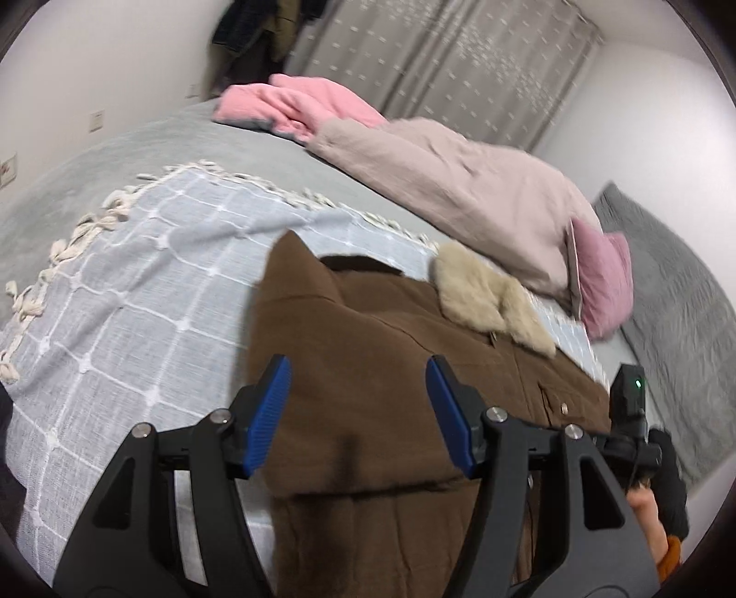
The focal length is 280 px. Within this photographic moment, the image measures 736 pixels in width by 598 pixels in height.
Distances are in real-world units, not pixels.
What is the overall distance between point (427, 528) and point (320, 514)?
0.279ft

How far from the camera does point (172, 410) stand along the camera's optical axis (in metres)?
0.158

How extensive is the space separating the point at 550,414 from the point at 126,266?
21.44 inches

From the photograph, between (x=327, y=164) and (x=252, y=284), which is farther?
(x=327, y=164)

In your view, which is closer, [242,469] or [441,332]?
[242,469]

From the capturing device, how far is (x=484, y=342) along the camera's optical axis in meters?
0.354

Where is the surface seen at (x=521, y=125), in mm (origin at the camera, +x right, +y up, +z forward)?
(1405, 1442, 1768)

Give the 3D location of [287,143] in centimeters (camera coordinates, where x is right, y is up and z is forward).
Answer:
(-17.1, 38.6, 63.0)

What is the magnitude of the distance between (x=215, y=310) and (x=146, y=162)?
0.326 metres

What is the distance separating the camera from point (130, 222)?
0.238m

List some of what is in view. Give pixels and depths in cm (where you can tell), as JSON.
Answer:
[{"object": "grey bed", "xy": [138, 151], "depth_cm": 33.6}, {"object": "pinkish-beige duvet", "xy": [450, 184], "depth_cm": 61.4}, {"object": "pink pillow", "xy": [602, 276]}, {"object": "brown coat", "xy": [368, 368], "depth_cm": 18.6}, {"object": "light blue checked blanket", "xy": [138, 299], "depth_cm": 19.9}, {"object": "grey headboard", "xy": [667, 299]}]

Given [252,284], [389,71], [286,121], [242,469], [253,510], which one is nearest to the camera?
[242,469]

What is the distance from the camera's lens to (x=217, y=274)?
26.2cm

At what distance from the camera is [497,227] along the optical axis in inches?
23.94

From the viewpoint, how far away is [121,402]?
13.9cm

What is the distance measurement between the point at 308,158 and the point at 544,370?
2.143 ft

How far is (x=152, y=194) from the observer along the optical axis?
0.929 ft

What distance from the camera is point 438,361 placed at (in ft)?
0.347
